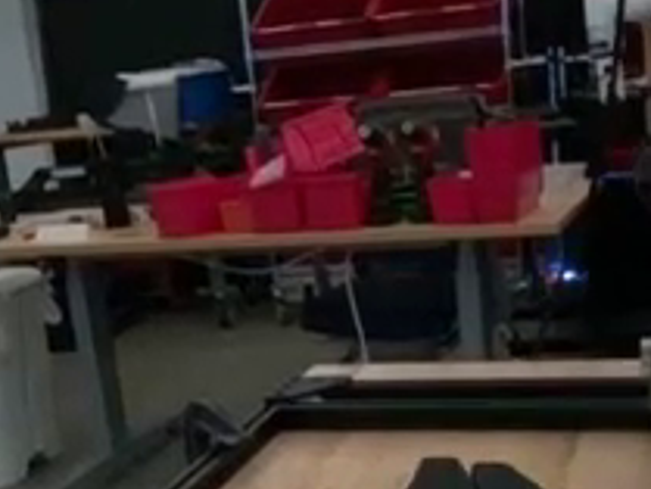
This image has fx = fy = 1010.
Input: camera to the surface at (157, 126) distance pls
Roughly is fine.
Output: approximately 346 cm
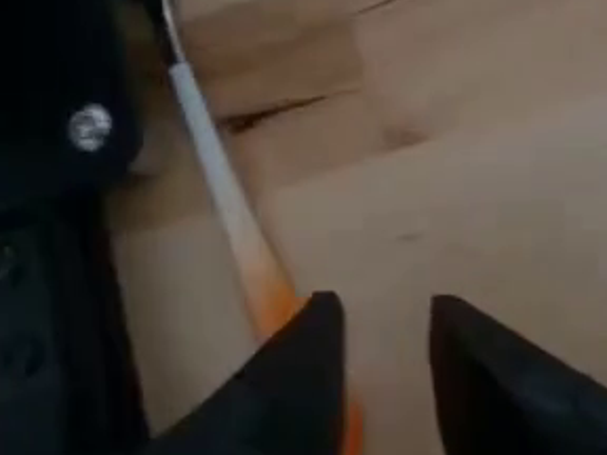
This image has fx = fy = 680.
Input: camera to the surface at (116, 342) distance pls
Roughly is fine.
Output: approximately 17 cm
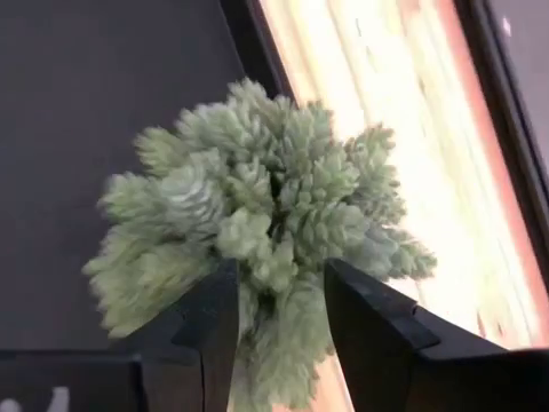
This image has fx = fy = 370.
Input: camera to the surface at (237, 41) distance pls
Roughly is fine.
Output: approximately 28 cm
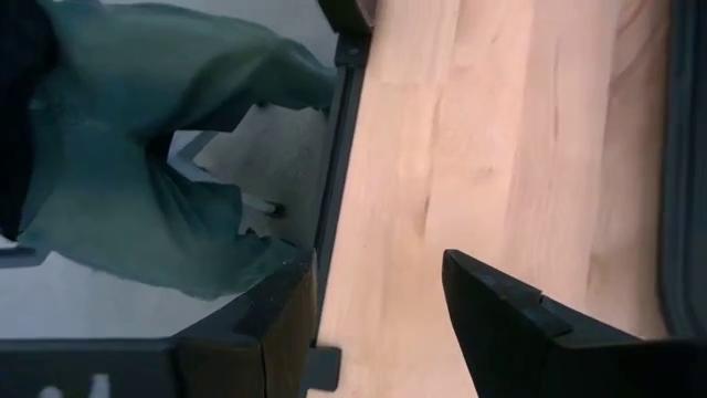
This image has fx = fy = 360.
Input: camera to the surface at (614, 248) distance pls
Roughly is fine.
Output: approximately 19 cm
